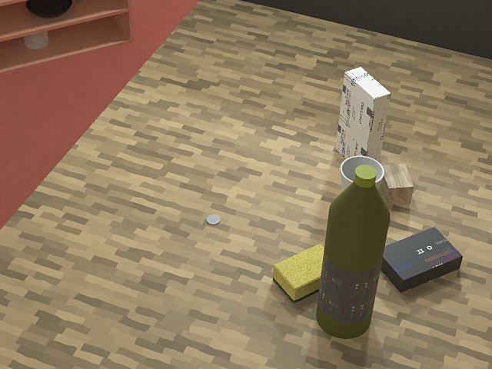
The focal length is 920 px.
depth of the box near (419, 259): 153 cm.
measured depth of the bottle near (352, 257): 132 cm.
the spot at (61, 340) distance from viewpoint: 142 cm.
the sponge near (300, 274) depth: 149 cm.
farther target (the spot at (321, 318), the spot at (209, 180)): The spot at (209, 180).
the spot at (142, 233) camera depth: 160 cm.
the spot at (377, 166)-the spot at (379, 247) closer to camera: The spot at (379, 247).
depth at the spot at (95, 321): 145 cm.
